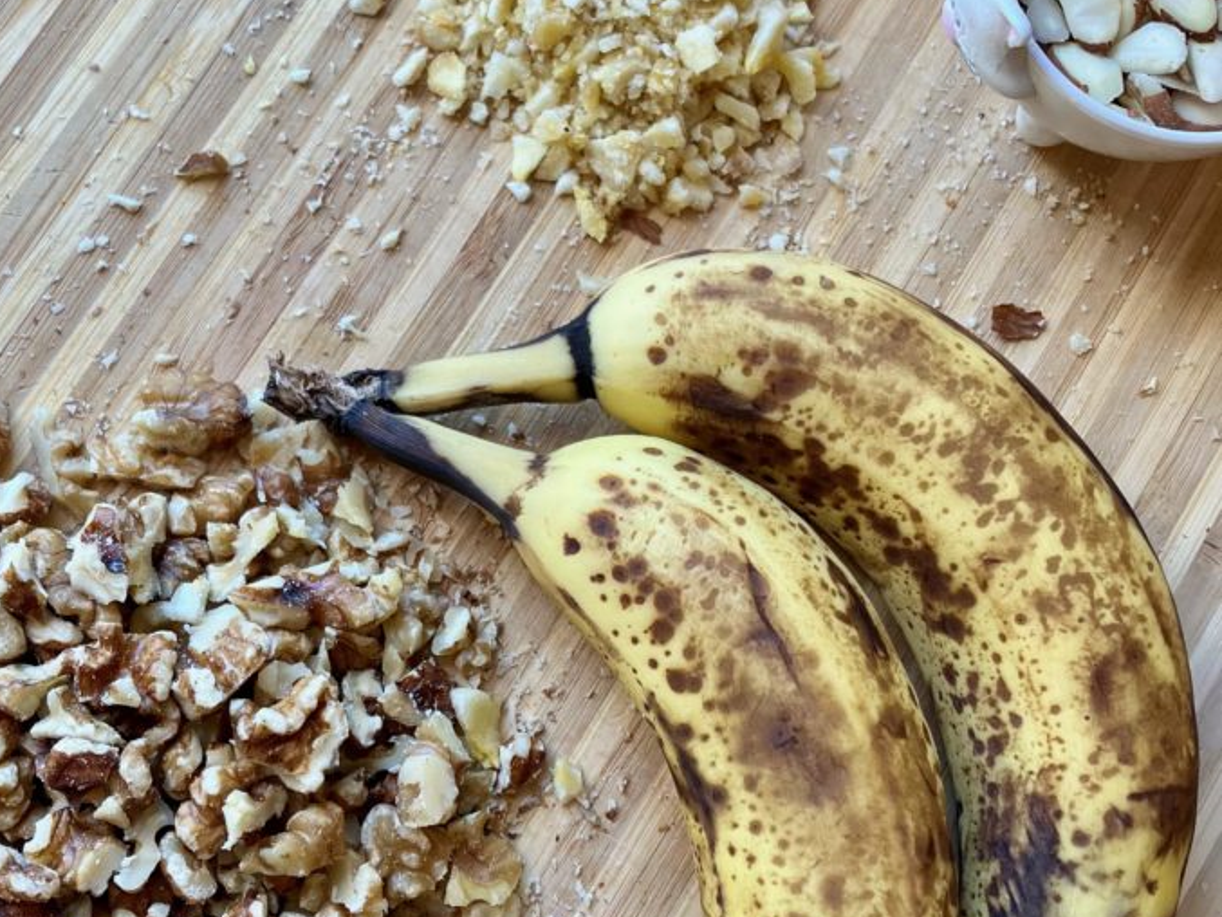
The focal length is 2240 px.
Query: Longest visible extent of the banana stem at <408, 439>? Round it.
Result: 5 centimeters
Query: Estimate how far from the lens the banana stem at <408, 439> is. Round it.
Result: 37 centimeters
